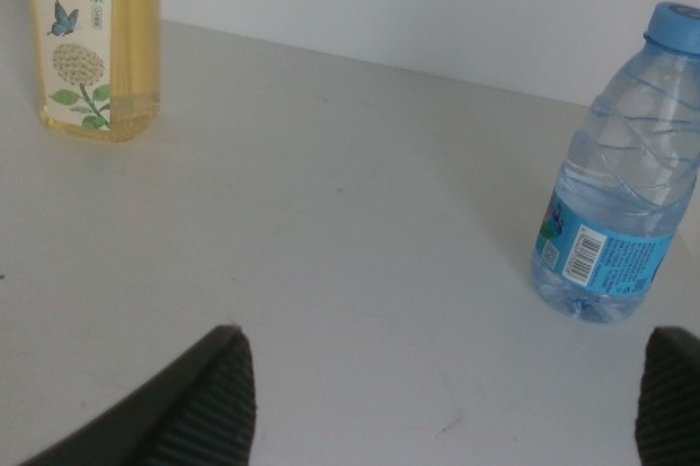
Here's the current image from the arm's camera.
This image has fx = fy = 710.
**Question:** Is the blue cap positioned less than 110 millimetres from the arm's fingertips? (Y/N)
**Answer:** N

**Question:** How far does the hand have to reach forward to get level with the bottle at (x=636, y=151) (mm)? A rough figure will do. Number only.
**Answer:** 227

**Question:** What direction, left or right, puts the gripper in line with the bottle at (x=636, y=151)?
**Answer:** right

